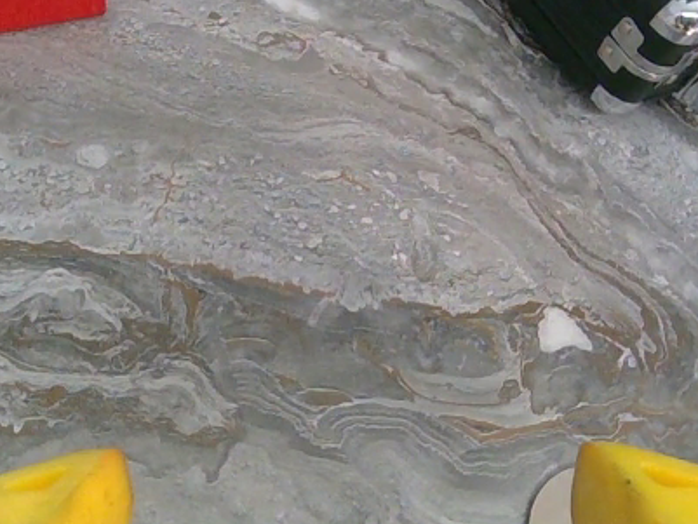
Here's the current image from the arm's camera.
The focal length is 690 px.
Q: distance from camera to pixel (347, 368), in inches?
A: 8.9 inches
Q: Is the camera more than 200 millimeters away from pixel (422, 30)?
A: Yes
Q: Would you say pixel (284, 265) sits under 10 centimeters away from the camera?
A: No
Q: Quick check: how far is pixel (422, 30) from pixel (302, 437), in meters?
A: 0.193 meters
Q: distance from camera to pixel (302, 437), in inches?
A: 8.3 inches
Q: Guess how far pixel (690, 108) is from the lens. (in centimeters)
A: 33.4 centimeters
